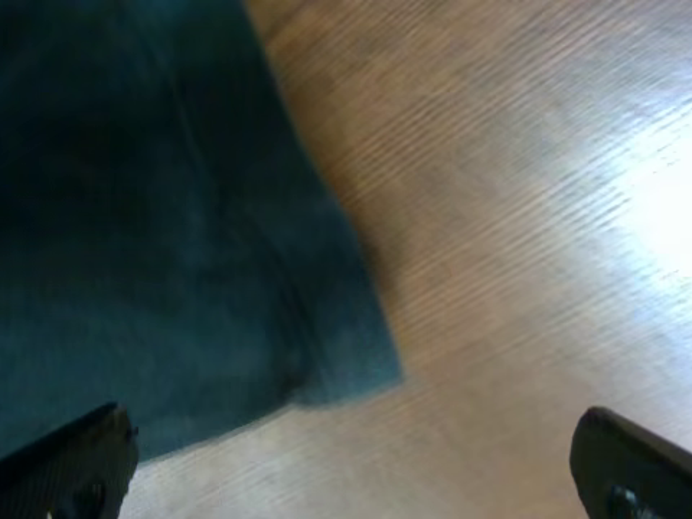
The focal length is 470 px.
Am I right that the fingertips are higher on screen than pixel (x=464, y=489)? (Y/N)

Y

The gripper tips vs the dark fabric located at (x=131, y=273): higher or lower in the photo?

lower

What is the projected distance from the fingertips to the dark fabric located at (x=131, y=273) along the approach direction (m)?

0.049

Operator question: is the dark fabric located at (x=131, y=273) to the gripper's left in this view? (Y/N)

Y

